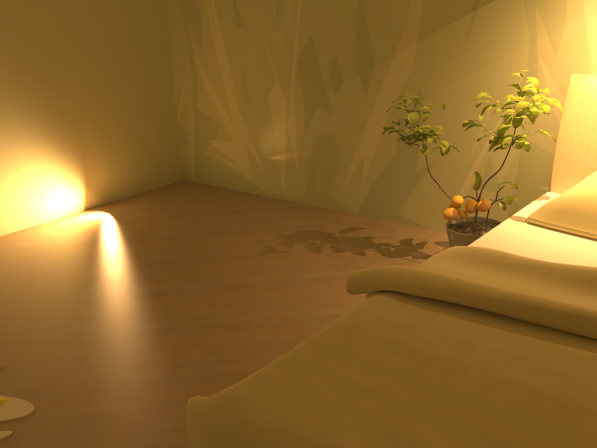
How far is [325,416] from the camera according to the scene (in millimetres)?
1402

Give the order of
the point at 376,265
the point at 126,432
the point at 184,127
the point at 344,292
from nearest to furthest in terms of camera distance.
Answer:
the point at 126,432 → the point at 344,292 → the point at 376,265 → the point at 184,127

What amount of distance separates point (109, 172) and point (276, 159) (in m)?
1.18

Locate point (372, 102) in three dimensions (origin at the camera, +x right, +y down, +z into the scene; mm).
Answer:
(423, -695, 3709)

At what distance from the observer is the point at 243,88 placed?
14.2ft

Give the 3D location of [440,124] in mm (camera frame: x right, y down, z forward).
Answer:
(755, -533, 3481)

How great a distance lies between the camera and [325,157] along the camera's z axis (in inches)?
159

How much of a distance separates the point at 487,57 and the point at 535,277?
1.57 metres

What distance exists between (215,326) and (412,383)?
1355 millimetres

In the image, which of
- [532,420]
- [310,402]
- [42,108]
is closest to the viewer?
[532,420]

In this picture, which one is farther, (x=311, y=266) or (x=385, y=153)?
(x=385, y=153)

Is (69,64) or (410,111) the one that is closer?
(410,111)

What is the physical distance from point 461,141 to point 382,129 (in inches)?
19.2

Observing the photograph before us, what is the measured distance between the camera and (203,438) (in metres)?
1.45

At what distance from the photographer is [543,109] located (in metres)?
2.65

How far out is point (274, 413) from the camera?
1414 mm

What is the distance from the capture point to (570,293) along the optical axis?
75.4 inches

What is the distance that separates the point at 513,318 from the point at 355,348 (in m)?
0.46

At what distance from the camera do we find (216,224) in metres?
3.96

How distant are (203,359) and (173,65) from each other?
285cm

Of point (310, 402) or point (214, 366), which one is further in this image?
point (214, 366)

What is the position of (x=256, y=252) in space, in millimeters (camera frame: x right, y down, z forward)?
(-226, 155, 3479)

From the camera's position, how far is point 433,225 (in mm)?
3686
